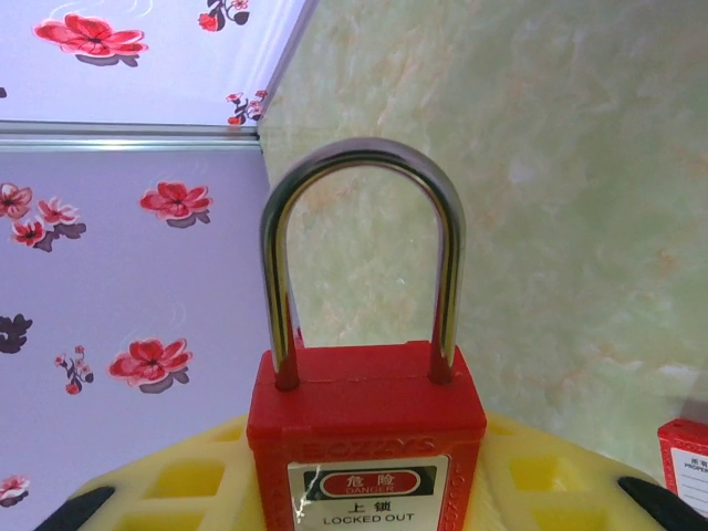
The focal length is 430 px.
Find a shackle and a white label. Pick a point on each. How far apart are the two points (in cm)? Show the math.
Shackle: at (352, 152), depth ~ 6.7 cm
White label: at (392, 495), depth ~ 7.8 cm
Difference in the image plane ~ 6.0 cm
Depth difference = 7.8 - 6.7 = 1.1 cm
Straight-line distance = sqrt(difference in the image plane**2 + depth difference**2) = sqrt(6.0**2 + 1.1**2) = 6.1 cm
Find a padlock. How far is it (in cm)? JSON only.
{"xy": [365, 434], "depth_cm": 7.1}
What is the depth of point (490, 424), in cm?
8.3
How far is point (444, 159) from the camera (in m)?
0.357
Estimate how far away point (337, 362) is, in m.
0.086
